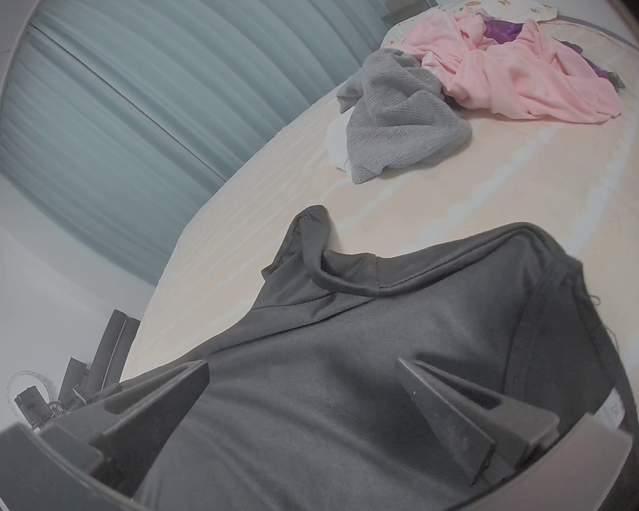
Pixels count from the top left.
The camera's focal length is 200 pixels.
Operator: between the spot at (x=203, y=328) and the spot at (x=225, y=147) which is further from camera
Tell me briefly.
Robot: I'd go with the spot at (x=225, y=147).
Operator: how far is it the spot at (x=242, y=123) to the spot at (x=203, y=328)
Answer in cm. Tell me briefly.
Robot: About 128.8cm apart.
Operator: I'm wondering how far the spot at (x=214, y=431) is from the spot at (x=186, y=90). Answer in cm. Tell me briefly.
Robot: Just about 154.1cm.
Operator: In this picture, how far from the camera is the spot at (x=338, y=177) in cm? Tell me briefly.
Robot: That's 27.8cm.
